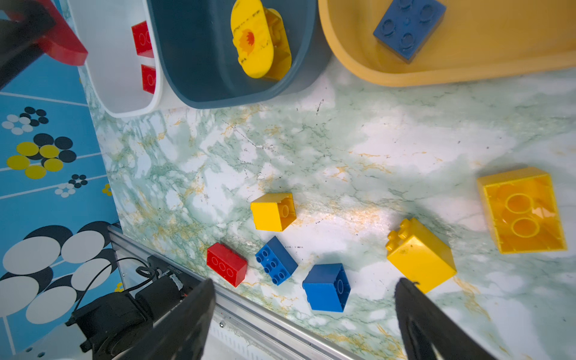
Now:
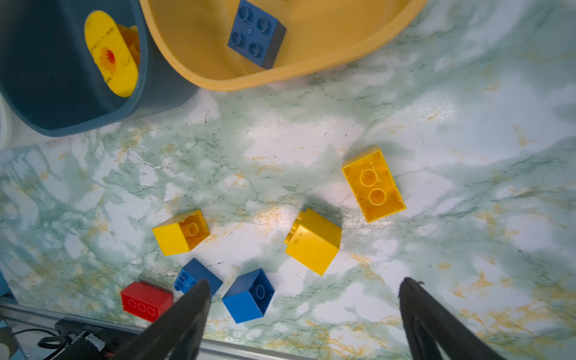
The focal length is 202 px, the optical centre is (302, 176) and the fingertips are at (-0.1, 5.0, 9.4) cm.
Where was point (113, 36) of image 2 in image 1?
[258, 19]
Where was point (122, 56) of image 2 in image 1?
[262, 39]
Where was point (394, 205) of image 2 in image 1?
[547, 241]
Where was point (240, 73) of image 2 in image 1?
[373, 63]
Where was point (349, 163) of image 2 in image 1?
[496, 182]
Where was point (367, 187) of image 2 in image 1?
[514, 213]
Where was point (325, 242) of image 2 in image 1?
[441, 261]
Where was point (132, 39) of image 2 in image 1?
[270, 22]
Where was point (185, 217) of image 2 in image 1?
[281, 199]
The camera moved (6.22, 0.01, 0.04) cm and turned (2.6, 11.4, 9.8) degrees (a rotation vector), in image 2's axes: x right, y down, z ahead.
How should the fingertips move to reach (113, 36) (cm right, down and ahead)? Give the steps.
Match in image 1: (258, 19)
Lens distortion: small
Corrected for the turn = (258, 19) rotated by (-2.6, -11.4, -9.8) degrees = (188, 35)
Disparity in x = 188 - 113 = 75 px
Pixels from centre = 188 - 302 = -114 px
Depth = (focal length · move right - pixels from centre · move ahead) / disparity = (202 · 6.22 - (-114) · 0.04) / 75 = (1256.44 - (-4.56)) / 75 = 1261 / 75 = 16.8 cm
Right of the camera ≈ -15.8 cm
Down from the camera ≈ -10.9 cm
From the fingertips = (right, down, depth) - fingertips = (-15.8, -10.9, 16.8) - (-0.1, 5.0, 9.4) = (-15.7, -15.9, 7.4) cm
Is that point where the fingertips would close? no
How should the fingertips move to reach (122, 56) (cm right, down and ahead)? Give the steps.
Match in image 1: (262, 39)
Lens distortion: small
Corrected for the turn = (262, 39) rotated by (-2.6, -11.4, -9.8) degrees = (196, 55)
Disparity in x = 196 - 122 = 74 px
Pixels from centre = 196 - 302 = -106 px
Depth = (focal length · move right - pixels from centre · move ahead) / disparity = (202 · 6.22 - (-106) · 0.04) / 74 = (1256.44 - (-4.24)) / 74 = 1260.68 / 74 = 17.0 cm
Right of the camera ≈ -15.3 cm
Down from the camera ≈ -9.4 cm
From the fingertips = (right, down, depth) - fingertips = (-15.3, -9.4, 17.0) - (-0.1, 5.0, 9.4) = (-15.2, -14.4, 7.6) cm
Is that point where the fingertips would close? no
